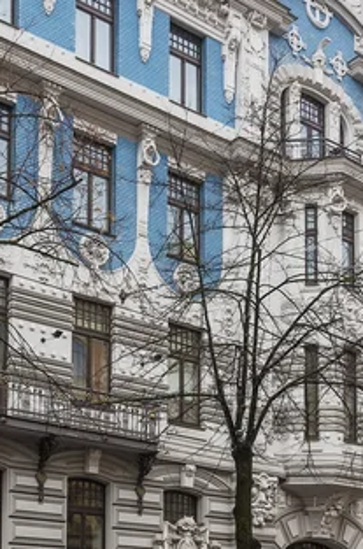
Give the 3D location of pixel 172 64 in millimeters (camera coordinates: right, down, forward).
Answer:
(-217, -5253, 33482)

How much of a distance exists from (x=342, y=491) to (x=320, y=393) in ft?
8.59

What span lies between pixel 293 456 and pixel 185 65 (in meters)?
10.1

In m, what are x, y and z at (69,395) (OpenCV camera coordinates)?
(-2.14, 2.30, 25.85)

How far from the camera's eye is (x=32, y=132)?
92.1 feet

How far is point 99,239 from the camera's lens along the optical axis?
94.4ft

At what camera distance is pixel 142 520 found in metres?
30.1

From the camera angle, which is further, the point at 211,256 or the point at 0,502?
the point at 211,256

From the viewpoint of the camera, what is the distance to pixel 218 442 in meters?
32.5

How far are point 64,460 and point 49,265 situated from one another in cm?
411

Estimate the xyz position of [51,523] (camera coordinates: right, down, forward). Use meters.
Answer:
(-2.66, 5.10, 27.93)

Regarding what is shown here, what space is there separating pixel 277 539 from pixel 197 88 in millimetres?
11362

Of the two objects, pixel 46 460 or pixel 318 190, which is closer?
pixel 46 460

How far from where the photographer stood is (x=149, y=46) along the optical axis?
32.3m

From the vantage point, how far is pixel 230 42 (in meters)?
34.6

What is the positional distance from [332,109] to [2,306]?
13.8 meters

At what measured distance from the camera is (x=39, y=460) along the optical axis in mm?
27780

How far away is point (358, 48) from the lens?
1548 inches

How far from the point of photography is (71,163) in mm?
27925

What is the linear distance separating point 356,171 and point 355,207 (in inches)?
44.8
